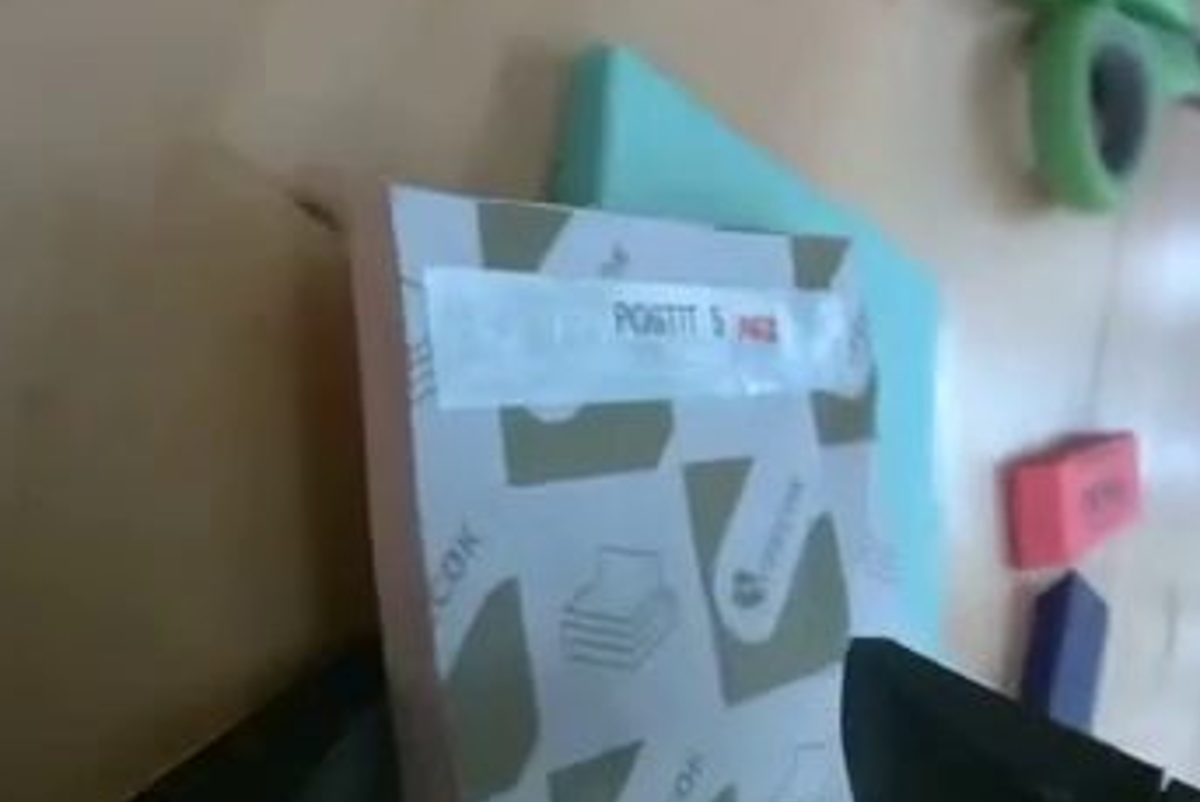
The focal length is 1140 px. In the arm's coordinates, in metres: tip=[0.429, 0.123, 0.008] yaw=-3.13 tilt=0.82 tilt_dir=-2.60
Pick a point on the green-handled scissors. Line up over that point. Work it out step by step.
Green-handled scissors: pixel (1124, 57)
Going straight down, the gripper lands at: (640, 681)
Error right in the image: about 0.158 m
Error up in the image: about 0.108 m
Image right, in the arm's axes = (cos(yaw), sin(yaw)) = (cos(-3.13), sin(-3.13)) = (-1.000, -0.012)
Image up, in the arm's axes = (-sin(yaw), cos(yaw)) = (0.012, -1.000)
Move = error right * image right + error up * image up = 0.158 * (-1.000, -0.012) + 0.108 * (0.012, -1.000) = (-0.157, -0.110) m
Goal = tip + move = (0.429, 0.123) + (-0.157, -0.110) = (0.272, 0.013) m
Length of the move = sqrt((-0.157)^2 + (-0.110)^2) = 0.192 m
Lined up to begin with (within 0.02 m)? 0.192 >= 0.02, so no
